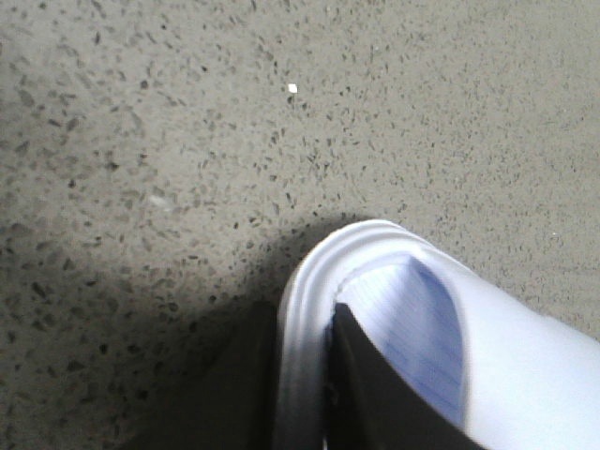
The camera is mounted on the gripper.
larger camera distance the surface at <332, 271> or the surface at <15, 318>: the surface at <332, 271>
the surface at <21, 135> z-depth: 3.7 inches
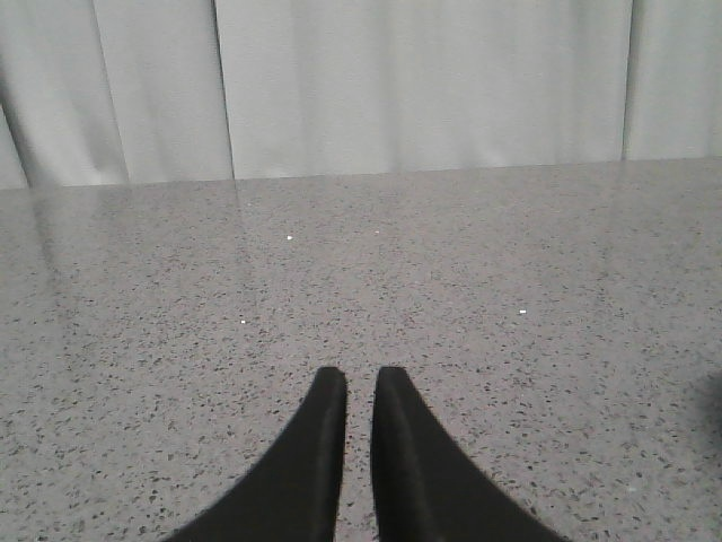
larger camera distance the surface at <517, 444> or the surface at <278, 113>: the surface at <278, 113>
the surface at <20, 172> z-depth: 25.4 inches
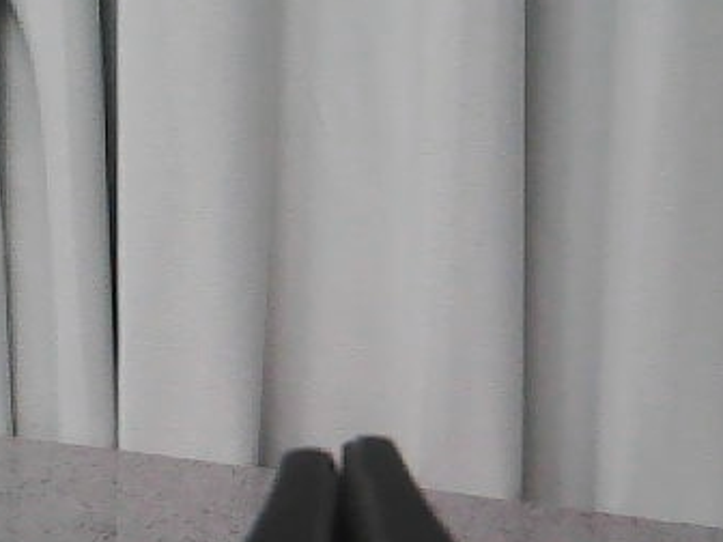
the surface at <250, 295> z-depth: 26.5 inches
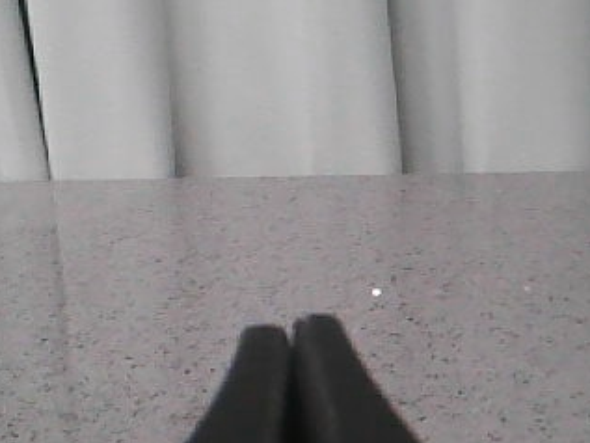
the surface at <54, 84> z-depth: 26.1 inches
